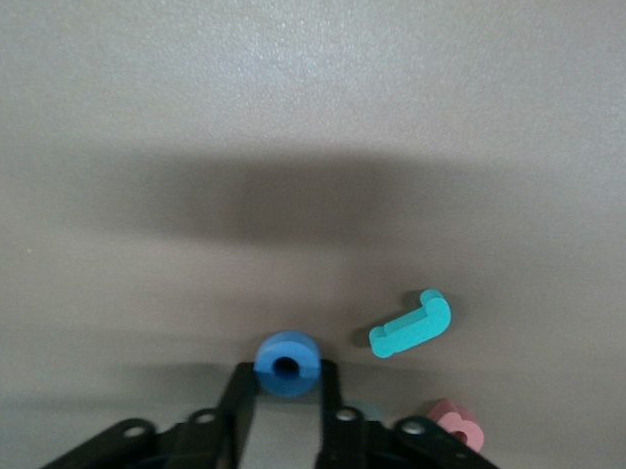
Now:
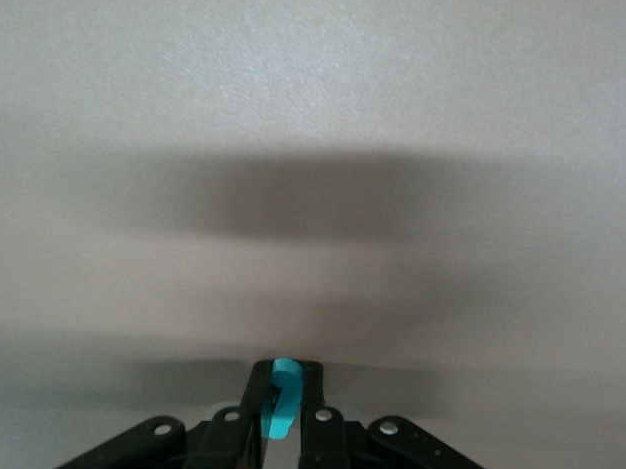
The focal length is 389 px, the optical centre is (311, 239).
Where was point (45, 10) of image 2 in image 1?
out of view
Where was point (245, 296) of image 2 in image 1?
[394, 213]
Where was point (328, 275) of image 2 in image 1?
[484, 192]
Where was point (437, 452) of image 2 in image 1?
on the gripper
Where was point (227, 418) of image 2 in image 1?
on the gripper
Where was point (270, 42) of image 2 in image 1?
out of view
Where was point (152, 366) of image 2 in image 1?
[281, 290]
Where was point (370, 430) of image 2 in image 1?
on the gripper
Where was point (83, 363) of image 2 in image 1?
[205, 285]
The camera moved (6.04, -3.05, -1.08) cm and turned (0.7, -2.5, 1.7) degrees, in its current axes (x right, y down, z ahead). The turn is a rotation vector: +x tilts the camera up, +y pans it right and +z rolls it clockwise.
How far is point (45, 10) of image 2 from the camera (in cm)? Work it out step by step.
Same point in image 1: out of view, so can't triangulate
Depth by eye ≈ 12.1 cm
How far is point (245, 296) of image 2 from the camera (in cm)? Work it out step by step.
Same point in image 1: (394, 213)
Lens distortion: small
Corrected for the turn = (394, 213) rotated by (-0.7, 2.5, -1.7) degrees = (411, 215)
Disparity in x = 411 - 245 = 166 px
Pixels from centre = 411 - 311 = 100 px
Depth = (focal length × move right - pixels from centre × move ahead) / disparity = (389 × 6.04 - 100 × (-1.08)) / 166 = (2349.56 - (-108)) / 166 = 2457.56 / 166 = 14.8 cm
